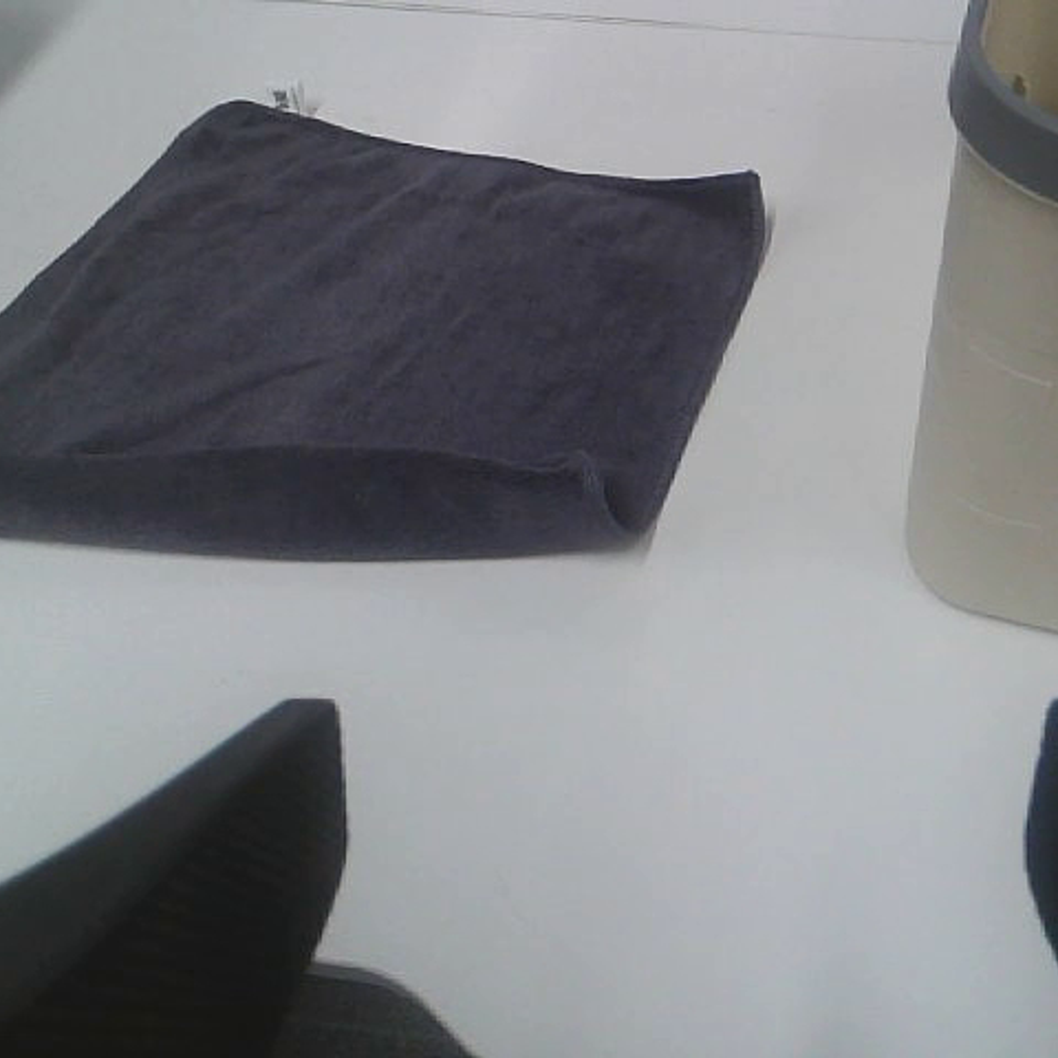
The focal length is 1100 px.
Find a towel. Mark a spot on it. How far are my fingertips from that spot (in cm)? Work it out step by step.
Where the fingertips would meet: at (689, 776), depth ≈ 12.0 cm
Towel: at (382, 331), depth ≈ 51.8 cm
Forward = object depth - fingertip depth = 51.8 - 12.0 = 39.8 cm
Right of the fingertips ≈ -14.3 cm
Down from the fingertips ≈ -10.5 cm
Distance = √(forward² + right² + down²) = √(39.8² + (-14.3)² + (-10.5)²) = 43.6 cm
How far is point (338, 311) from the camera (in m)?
0.527
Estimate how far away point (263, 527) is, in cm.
43.6
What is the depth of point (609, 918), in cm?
34.6
